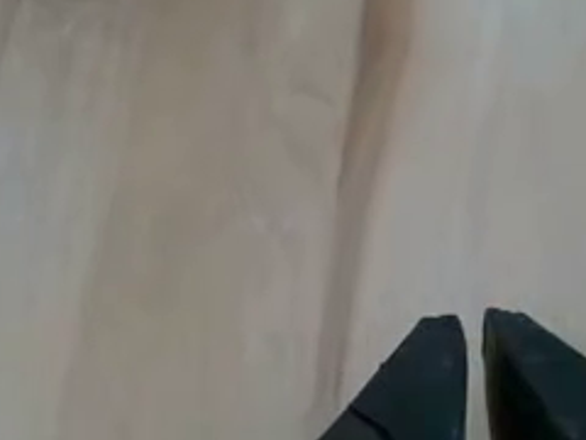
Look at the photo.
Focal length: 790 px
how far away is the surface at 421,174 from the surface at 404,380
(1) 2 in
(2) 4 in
1
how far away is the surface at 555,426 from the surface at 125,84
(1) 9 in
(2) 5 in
2
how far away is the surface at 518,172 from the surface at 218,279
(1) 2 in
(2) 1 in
1
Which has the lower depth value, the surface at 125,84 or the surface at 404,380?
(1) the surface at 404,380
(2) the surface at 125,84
1
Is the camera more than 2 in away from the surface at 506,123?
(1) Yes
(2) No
1
